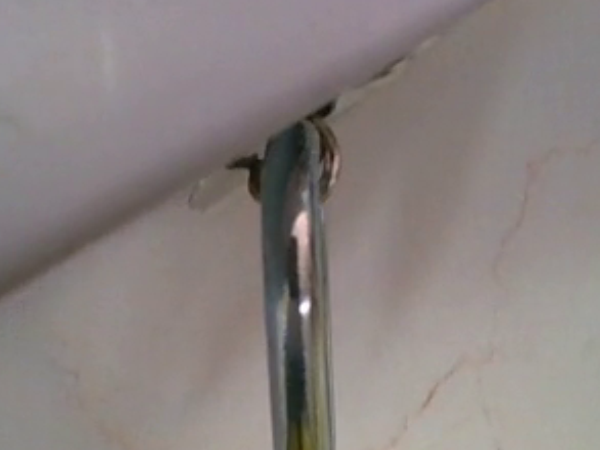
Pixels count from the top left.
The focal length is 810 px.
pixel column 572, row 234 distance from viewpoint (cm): 17.2
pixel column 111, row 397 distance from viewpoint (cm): 10.6
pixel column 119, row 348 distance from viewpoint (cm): 10.9
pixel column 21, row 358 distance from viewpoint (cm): 10.1
